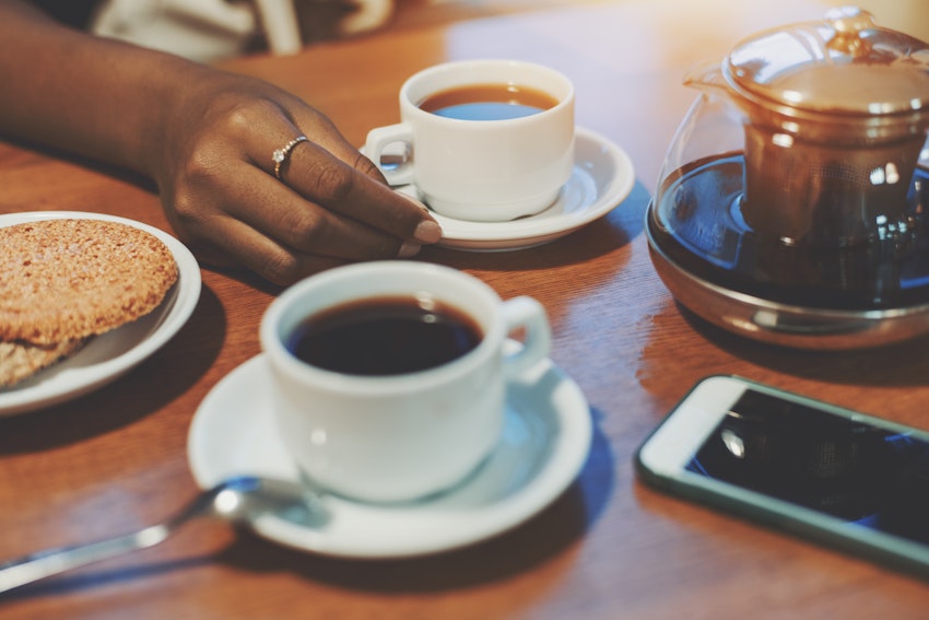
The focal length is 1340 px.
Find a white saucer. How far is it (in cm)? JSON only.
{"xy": [404, 526], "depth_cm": 47.7}
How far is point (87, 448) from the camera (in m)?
0.548
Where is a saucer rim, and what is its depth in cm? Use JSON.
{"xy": [394, 517], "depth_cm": 48.1}
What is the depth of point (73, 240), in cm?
62.3
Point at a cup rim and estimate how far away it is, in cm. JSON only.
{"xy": [377, 381], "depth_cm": 45.5}
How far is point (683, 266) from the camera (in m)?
0.588
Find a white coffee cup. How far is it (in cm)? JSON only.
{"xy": [407, 405], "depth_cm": 45.5}
